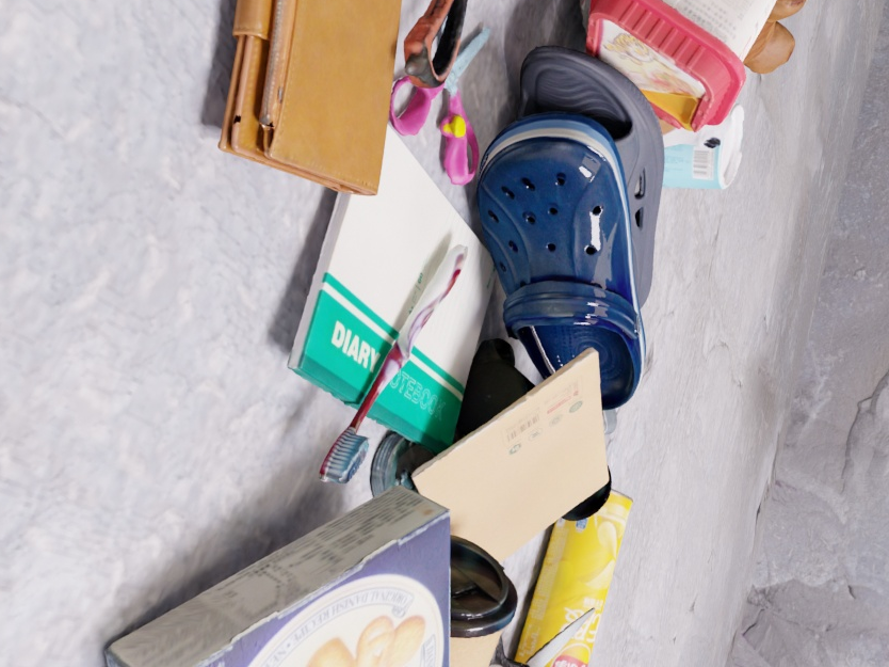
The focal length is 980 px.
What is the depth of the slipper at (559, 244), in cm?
67.6
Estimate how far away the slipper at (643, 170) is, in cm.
74.1
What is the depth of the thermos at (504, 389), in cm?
79.0
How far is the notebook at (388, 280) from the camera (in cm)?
60.1
